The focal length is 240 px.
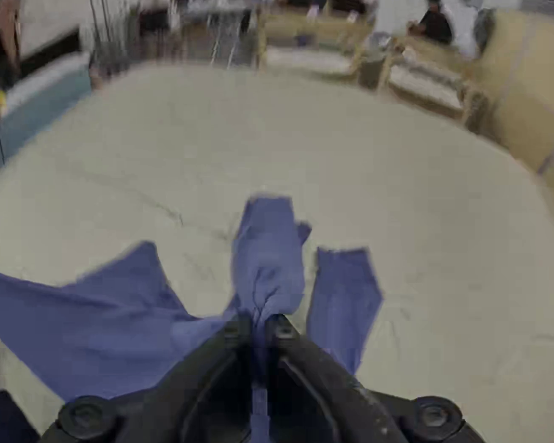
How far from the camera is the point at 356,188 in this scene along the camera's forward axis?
0.45 meters

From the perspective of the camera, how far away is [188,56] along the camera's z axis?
276.8cm

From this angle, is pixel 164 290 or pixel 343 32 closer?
pixel 164 290

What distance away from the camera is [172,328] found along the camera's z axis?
269 mm

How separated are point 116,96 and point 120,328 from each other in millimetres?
870

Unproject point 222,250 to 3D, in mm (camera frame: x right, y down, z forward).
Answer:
(-81, 43, 352)

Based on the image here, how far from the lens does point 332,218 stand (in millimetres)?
399

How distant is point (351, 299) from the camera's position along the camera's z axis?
0.31 m

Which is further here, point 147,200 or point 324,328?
point 147,200

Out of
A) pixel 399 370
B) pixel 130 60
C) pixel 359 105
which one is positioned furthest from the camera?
pixel 130 60

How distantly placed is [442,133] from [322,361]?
0.84 meters

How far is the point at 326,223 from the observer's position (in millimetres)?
392

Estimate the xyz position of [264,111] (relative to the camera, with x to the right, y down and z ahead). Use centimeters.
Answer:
(-3.1, -29.6, 60.6)

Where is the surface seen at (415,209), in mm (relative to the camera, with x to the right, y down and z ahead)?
(271, -21, 423)

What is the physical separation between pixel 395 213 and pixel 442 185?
19.0 centimetres

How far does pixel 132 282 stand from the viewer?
1.003 ft

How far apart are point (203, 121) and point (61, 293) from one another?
0.51m

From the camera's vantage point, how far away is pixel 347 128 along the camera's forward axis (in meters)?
0.58

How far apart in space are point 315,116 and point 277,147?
18.6 centimetres

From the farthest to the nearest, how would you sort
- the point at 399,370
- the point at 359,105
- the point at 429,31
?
1. the point at 429,31
2. the point at 359,105
3. the point at 399,370

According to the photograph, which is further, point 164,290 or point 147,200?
point 147,200

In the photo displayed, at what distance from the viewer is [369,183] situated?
45.6 centimetres

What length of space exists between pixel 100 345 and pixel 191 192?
29.8cm
